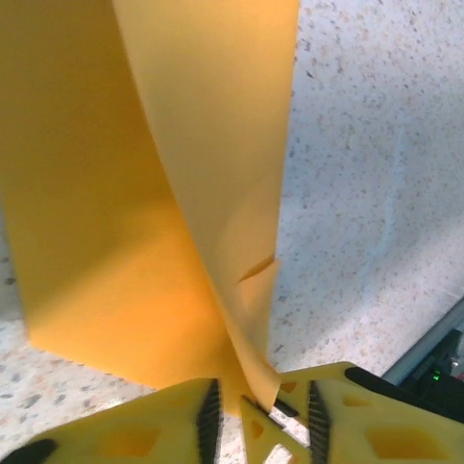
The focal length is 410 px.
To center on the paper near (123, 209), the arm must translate left.
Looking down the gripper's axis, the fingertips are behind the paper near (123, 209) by 3.8cm.
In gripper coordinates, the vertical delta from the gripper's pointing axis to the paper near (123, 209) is 3.1cm up.
